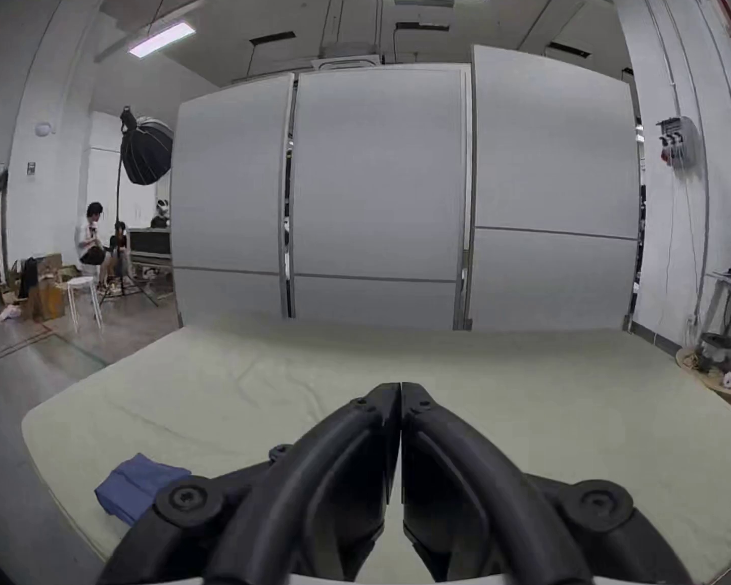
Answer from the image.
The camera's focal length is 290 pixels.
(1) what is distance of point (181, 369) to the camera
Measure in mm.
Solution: 797 millimeters
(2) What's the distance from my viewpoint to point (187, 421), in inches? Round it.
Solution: 23 inches
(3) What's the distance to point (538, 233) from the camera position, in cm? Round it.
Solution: 137 centimeters
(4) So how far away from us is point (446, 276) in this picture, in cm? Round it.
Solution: 154 centimeters
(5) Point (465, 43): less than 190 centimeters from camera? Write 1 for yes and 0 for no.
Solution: 0
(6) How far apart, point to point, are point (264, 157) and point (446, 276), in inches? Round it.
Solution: 50 inches
